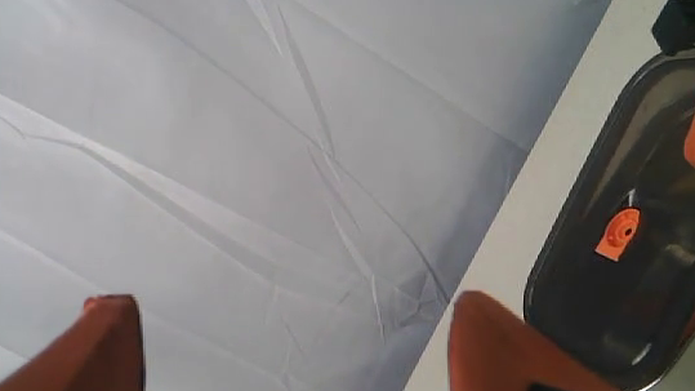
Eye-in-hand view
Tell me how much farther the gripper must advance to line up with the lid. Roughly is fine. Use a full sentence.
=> Counting only the direction the gripper points, the lid is ahead of the jaw tips by 259 mm.
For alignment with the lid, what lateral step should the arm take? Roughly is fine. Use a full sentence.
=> Compared with the fingertips, the lid sits off to the side by 208 mm to the right.
